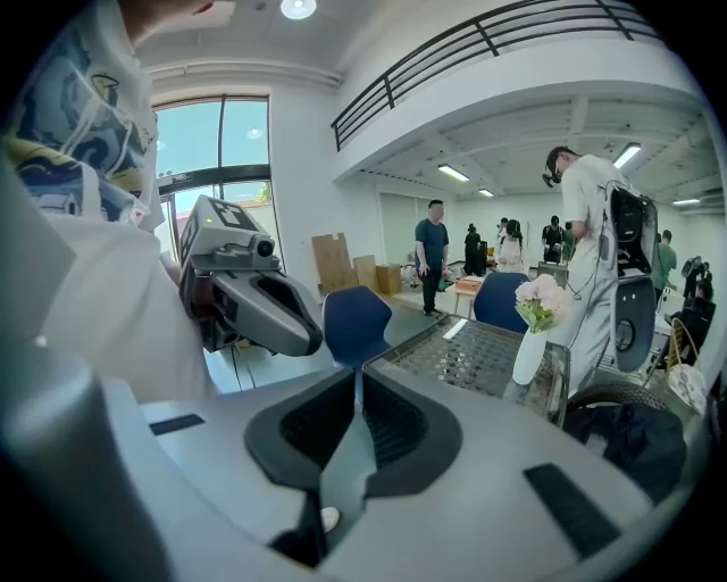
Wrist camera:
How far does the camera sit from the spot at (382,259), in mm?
4430 mm

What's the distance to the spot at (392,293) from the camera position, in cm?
420.0 cm

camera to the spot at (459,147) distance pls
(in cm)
234.1 cm

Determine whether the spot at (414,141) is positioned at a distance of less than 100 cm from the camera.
nope

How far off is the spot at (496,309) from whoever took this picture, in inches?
36.7 in

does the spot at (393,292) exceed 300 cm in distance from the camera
yep

